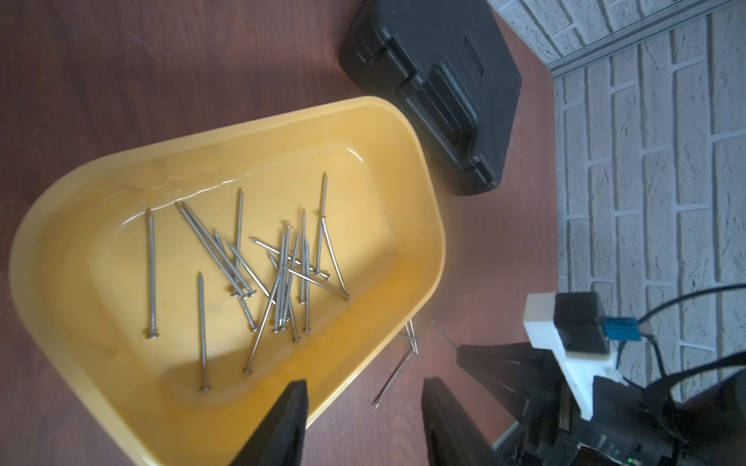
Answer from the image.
Measured from the fingertips, the black plastic case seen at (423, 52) is 0.257 m away.
